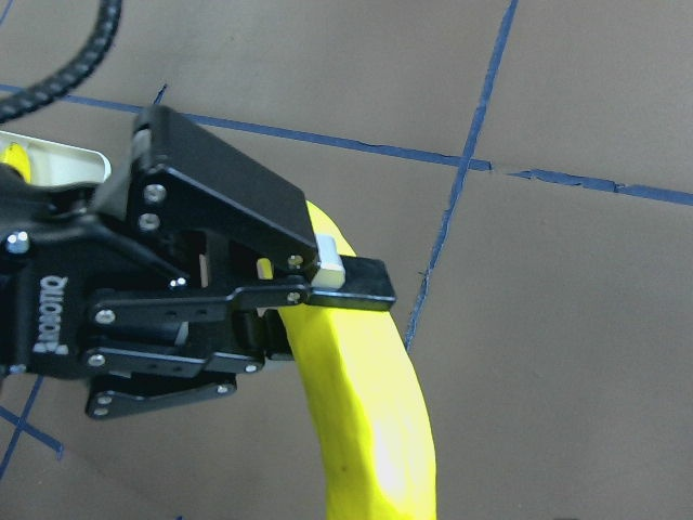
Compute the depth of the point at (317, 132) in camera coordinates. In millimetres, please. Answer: 527 mm
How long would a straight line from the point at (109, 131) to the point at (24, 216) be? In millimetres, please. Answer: 572 mm
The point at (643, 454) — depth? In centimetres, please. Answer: 35.4 cm
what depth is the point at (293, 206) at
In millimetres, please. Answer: 163 mm
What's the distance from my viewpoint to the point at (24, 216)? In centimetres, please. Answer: 13.6 cm
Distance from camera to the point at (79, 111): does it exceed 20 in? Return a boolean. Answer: true
